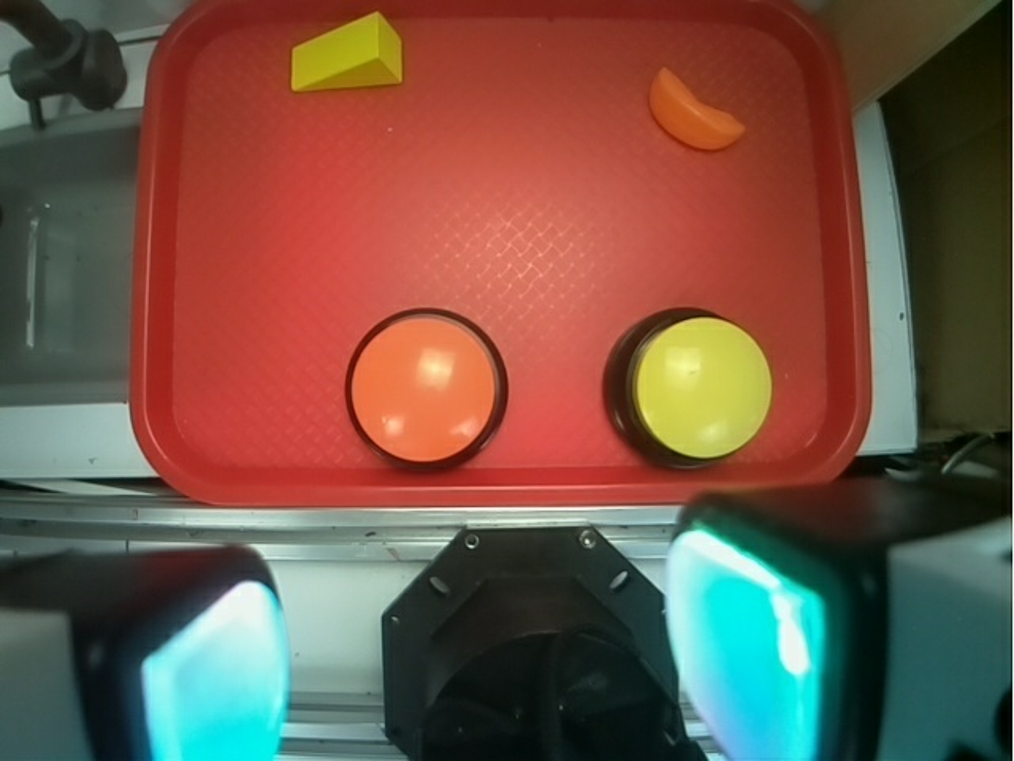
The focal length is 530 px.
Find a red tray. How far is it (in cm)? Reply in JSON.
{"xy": [477, 240], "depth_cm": 29.4}
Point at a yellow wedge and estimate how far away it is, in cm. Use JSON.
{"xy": [347, 54], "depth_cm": 28.6}
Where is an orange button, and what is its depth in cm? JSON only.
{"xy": [423, 386], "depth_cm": 25.4}
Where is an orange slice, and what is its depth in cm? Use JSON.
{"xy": [691, 110], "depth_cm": 28.4}
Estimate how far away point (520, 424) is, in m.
0.288
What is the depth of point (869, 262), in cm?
29.6
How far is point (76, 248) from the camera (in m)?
0.294
